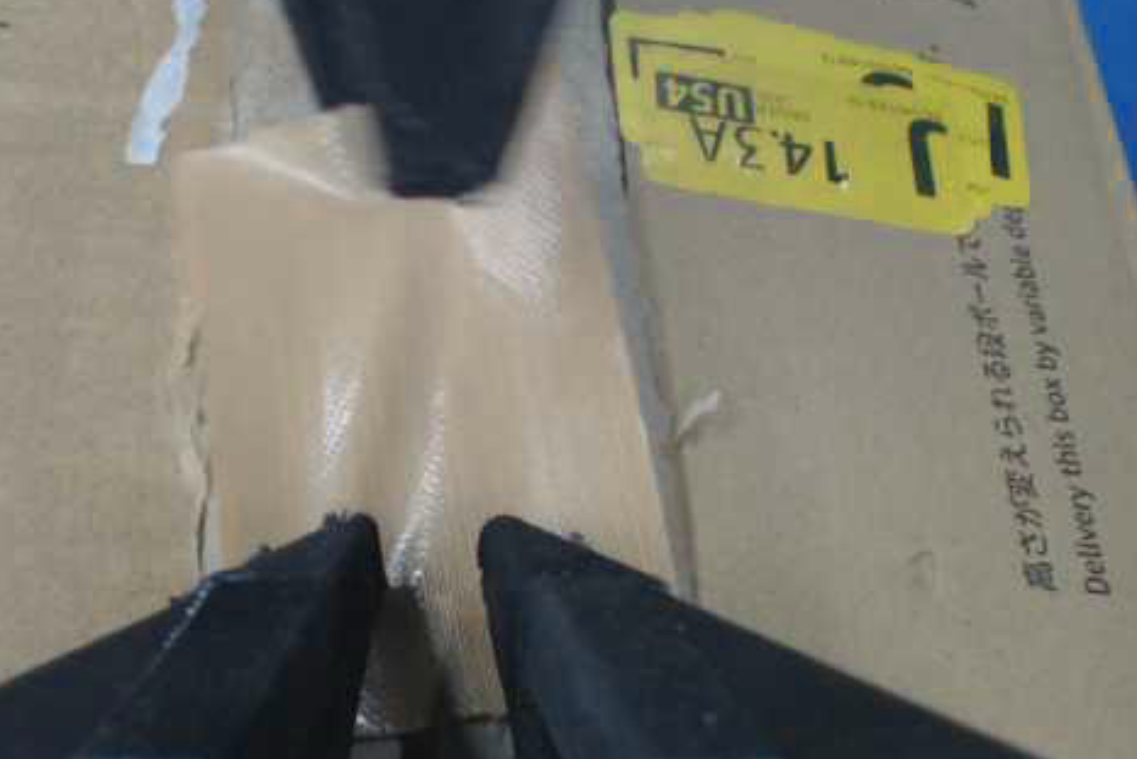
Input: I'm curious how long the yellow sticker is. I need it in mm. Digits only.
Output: 61
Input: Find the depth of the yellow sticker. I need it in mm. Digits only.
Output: 220
